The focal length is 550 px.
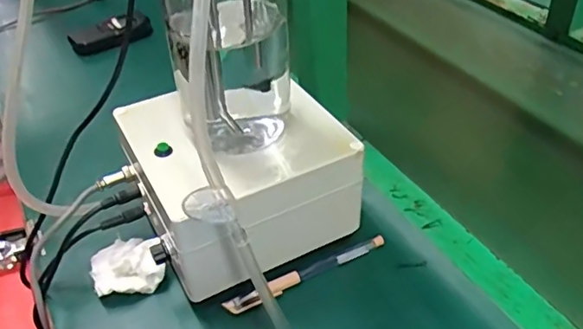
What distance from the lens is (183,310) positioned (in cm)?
45.1

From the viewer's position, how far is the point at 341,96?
618mm

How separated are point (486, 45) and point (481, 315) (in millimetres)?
470

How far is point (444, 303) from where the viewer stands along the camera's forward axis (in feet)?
1.420

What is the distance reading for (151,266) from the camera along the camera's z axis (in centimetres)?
46.0

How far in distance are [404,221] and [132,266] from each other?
0.793ft

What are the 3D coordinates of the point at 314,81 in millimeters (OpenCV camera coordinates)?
(25, -88, 589)

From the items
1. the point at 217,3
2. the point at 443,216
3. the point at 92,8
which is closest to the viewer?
the point at 217,3

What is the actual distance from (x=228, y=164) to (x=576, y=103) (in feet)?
1.451

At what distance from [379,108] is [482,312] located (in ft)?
1.992

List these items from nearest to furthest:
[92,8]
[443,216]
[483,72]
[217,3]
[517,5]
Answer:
[217,3], [443,216], [483,72], [517,5], [92,8]

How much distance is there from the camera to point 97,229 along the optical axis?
0.465m

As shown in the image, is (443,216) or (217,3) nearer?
(217,3)

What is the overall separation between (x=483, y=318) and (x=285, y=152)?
0.197 m

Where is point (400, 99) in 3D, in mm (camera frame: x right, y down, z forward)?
(195, -117, 982)

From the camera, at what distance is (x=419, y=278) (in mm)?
456

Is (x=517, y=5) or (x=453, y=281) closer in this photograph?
(x=453, y=281)

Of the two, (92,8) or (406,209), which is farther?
(92,8)

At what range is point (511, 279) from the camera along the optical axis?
44.9 cm

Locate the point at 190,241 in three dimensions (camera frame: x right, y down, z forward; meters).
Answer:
(-0.071, 0.054, 0.389)

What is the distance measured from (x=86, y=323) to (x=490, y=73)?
0.554 metres

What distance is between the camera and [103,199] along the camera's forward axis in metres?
0.466

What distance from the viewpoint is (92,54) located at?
765mm
